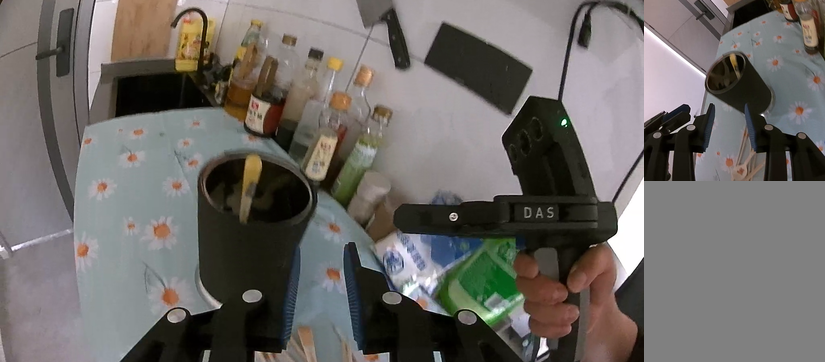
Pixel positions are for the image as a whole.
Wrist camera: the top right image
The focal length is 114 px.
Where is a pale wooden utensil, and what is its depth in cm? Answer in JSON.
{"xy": [735, 63], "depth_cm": 25.0}
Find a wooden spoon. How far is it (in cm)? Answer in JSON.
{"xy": [741, 170], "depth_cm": 22.9}
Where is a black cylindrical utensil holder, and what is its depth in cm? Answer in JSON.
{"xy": [741, 89], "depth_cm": 20.3}
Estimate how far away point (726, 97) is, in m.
0.215
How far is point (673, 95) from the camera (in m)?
1.425
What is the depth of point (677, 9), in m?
1.014
